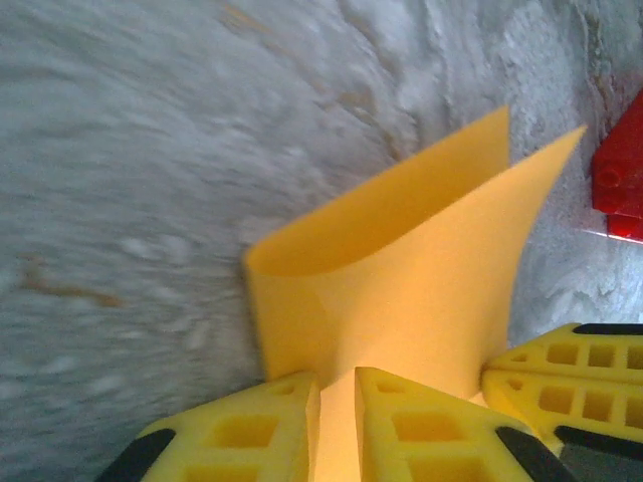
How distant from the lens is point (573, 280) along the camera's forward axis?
0.201 m

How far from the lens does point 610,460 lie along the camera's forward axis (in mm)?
108

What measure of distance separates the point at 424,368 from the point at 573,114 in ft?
0.367

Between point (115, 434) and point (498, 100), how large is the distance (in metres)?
0.123

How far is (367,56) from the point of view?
3.11 inches

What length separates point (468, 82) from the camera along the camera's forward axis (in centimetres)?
10.3

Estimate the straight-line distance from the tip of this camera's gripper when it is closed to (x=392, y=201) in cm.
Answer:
4.7

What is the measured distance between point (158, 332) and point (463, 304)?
9.7cm

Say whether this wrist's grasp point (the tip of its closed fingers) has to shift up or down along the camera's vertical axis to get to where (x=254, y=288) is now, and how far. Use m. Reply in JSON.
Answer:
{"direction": "up", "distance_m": 0.026}

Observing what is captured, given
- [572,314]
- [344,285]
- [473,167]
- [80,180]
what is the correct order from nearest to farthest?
[80,180], [344,285], [473,167], [572,314]

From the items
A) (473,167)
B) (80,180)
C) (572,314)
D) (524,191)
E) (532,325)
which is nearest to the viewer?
(80,180)

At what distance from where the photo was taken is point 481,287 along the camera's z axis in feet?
0.440

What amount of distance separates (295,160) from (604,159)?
16.0 cm

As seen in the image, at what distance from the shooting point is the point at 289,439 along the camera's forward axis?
60 mm

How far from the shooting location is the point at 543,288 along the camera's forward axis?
176mm

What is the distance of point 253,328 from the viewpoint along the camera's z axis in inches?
3.08

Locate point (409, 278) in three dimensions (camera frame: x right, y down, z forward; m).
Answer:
(0.022, 0.010, 0.105)

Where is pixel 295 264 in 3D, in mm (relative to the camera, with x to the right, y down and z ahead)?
(-6, 5, 79)

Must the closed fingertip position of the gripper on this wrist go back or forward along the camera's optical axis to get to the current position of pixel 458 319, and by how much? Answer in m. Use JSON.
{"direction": "forward", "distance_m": 0.036}

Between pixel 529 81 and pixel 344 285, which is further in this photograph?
pixel 529 81

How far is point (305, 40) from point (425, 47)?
0.111 ft

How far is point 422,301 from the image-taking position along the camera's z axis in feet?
0.368

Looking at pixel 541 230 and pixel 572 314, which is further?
pixel 572 314

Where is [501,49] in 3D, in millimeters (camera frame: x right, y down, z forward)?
(49, -53, 108)

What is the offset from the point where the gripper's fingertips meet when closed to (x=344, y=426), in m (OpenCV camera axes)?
(0.003, 0.014, 0.010)

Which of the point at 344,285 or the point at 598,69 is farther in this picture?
the point at 598,69
